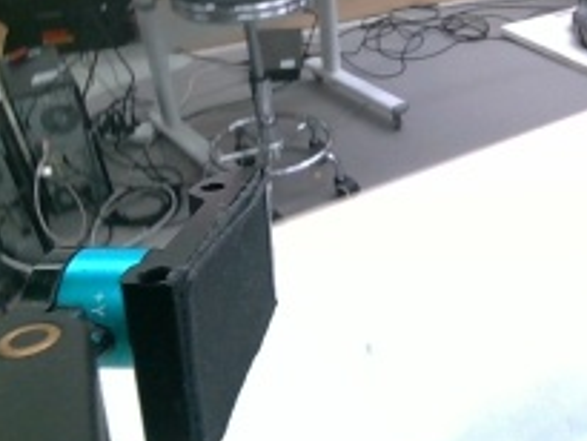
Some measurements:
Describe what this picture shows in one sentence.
A black gripper part with a teal cylindrical piece is seen beside a white tabletop, with a wheeled metal stool, desk legs, a computer tower and tangled cables on the grey floor behind.
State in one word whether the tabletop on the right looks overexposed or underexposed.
Overexposed
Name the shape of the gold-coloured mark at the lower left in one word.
Ring
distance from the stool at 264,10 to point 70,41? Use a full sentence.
The distance separating the stool at 264,10 and point 70,41 is roughly 5.1ft.
